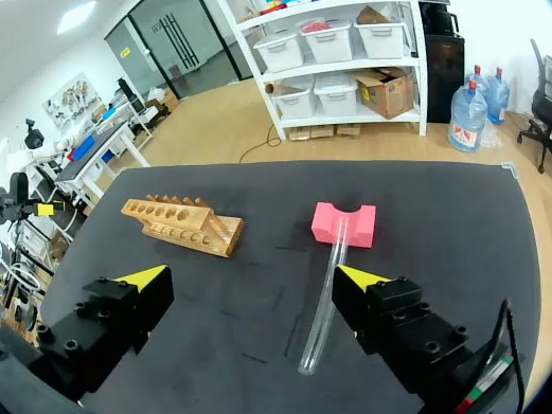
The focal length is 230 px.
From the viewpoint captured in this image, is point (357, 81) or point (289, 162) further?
point (357, 81)

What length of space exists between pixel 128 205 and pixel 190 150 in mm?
2139

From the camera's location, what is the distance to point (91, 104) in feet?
10.843

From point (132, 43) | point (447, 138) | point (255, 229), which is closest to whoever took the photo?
point (255, 229)

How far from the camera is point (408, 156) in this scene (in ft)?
4.214

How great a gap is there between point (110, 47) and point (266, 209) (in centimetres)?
577.7

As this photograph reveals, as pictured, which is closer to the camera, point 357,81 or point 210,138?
point 357,81

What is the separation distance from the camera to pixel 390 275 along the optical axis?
0.812ft

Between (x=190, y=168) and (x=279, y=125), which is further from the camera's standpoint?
(x=279, y=125)

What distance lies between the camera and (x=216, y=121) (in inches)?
99.96

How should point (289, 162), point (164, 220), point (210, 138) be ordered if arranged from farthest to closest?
1. point (210, 138)
2. point (289, 162)
3. point (164, 220)

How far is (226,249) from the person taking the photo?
336 millimetres

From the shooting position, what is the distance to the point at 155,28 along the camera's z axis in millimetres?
2545

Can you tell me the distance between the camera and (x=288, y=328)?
25.1cm

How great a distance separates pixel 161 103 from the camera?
10.959 ft

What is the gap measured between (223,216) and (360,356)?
1.050ft

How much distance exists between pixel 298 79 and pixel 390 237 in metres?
1.674

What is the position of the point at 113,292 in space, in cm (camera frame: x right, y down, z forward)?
(-5.8, 3.3, 6.1)

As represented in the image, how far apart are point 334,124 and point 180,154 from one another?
67.03 inches

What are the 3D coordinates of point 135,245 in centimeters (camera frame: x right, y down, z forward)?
(-31.6, 9.3, 43.1)

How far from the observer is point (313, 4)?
859mm

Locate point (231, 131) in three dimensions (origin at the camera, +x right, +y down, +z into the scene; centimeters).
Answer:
(-46.5, -79.2, 224.0)

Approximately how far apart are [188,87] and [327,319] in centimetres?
444.4
